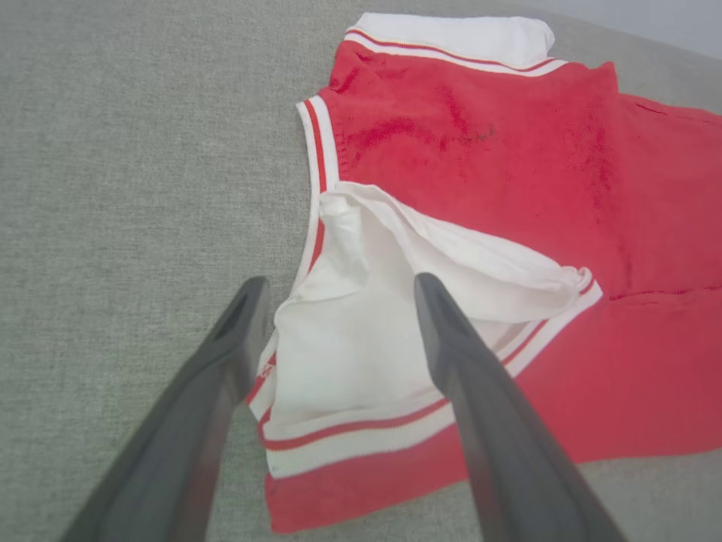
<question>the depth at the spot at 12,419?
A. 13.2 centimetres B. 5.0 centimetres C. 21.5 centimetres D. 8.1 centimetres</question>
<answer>A</answer>
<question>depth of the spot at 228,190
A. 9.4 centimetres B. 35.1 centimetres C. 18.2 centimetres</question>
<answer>C</answer>
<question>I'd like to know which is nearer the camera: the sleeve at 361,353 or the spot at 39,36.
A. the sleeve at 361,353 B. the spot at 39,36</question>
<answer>A</answer>
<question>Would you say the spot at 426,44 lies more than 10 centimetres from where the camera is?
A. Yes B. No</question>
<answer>A</answer>
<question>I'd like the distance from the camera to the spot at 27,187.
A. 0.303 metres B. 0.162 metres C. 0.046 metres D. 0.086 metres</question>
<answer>B</answer>
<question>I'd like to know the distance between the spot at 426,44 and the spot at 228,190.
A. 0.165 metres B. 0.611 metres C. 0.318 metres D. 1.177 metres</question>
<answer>A</answer>
